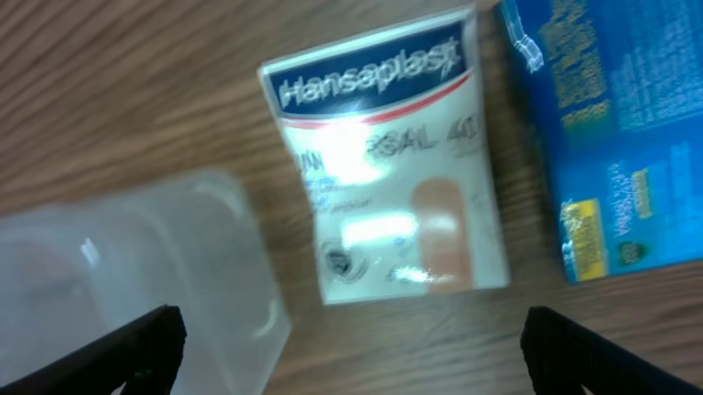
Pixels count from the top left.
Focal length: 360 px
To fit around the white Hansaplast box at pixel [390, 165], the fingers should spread 0.070 m.
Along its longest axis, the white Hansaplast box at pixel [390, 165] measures 0.104 m.
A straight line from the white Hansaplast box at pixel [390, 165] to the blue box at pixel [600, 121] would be 0.073 m long.
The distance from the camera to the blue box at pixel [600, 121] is 0.120 m.
